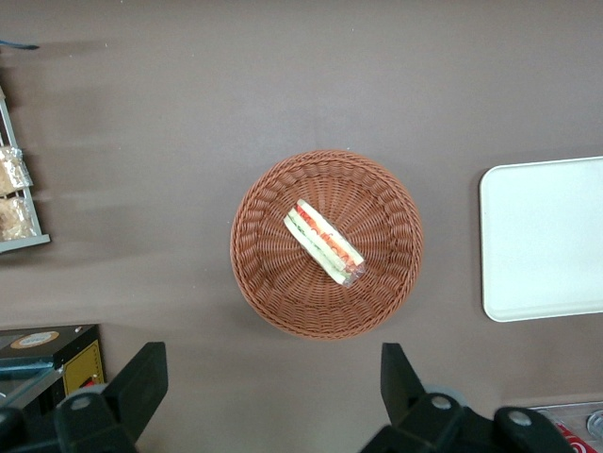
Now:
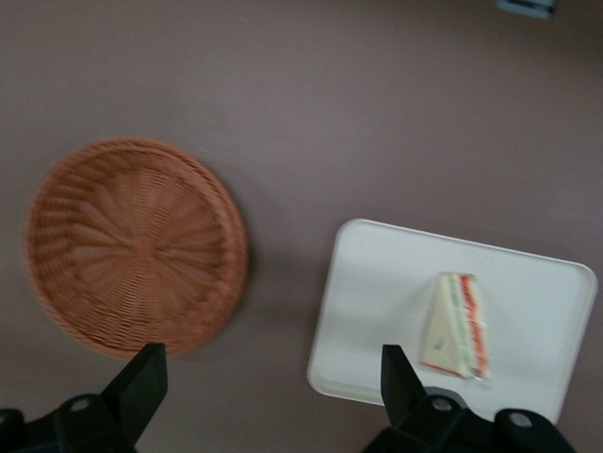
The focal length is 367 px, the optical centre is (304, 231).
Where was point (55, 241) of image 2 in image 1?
[250, 260]
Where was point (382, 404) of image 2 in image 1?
[552, 316]
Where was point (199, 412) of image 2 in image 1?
hidden
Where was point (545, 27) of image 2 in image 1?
out of view
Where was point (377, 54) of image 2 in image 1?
[472, 23]
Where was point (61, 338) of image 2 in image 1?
[269, 342]
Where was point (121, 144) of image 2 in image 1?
[296, 162]
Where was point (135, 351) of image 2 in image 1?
[345, 330]
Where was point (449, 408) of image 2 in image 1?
on the gripper
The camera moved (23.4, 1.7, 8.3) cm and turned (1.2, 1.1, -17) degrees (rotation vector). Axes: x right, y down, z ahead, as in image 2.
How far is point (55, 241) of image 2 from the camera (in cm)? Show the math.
Match in image 1: (250, 260)
Lens distortion: small
Without the rotation = (250, 260) rotated by (-1.2, -1.1, 17) degrees = (236, 250)
Shift in x = 236 − 55 = 181 px
Pixels from centre = 236 − 304 = -68 px
Depth = (focal length × move right − pixels from centre × move ahead) ÷ shift = (367 × 23.4 − (-68) × 8.3) ÷ 181 = (8587.8 − (-564.4)) ÷ 181 = 9152.2 ÷ 181 = 50.6 cm
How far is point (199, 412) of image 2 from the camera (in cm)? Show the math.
Match in image 1: hidden, so can't triangulate
Depth by eye ≈ 54.9 cm
